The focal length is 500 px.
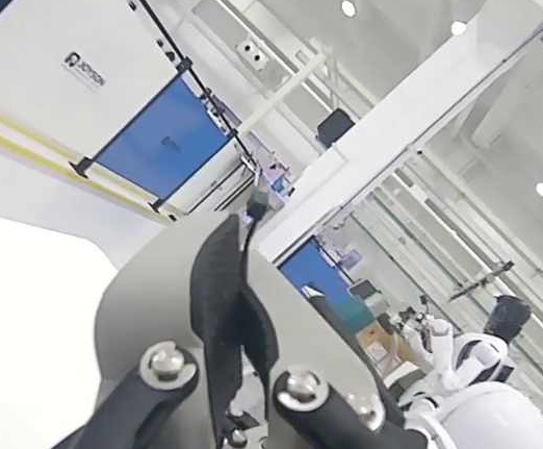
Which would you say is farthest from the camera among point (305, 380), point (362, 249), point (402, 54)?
point (362, 249)

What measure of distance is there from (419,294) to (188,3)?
430.8cm

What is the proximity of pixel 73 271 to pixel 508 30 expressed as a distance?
4.30 metres

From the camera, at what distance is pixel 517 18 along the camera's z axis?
395.9 centimetres

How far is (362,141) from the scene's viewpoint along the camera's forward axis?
15.279 feet

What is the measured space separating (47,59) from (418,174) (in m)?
4.58

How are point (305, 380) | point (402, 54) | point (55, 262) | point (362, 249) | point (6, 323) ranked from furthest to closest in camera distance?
point (362, 249), point (402, 54), point (55, 262), point (6, 323), point (305, 380)

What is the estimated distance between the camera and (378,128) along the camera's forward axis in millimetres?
4635

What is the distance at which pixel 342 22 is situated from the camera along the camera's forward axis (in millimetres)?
5922

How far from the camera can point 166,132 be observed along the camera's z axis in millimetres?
4172

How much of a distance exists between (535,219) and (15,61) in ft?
17.70

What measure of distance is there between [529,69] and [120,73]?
3.73 metres

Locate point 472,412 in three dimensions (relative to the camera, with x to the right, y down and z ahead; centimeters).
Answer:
(12.4, 11.5, 30.6)

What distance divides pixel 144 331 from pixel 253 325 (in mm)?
25

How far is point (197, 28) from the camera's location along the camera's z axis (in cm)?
580.4

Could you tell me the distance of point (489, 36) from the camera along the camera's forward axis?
422.0 cm

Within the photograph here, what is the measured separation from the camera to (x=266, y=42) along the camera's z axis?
588.1 cm

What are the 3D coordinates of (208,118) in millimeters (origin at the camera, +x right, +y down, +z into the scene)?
(-552, -937, 4428)

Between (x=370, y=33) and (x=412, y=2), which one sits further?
(x=370, y=33)

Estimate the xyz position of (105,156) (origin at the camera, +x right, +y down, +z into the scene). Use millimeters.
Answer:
(-1307, -538, 3883)

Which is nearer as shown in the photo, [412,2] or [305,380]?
[305,380]

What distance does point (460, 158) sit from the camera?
5.94 meters
